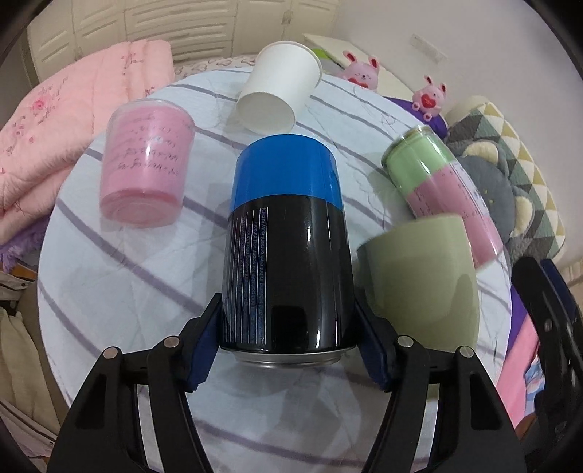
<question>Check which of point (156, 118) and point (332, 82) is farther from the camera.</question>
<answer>point (332, 82)</answer>
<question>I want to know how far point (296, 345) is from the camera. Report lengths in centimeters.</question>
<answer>7.6</answer>
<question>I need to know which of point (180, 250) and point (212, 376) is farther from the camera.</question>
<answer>point (180, 250)</answer>
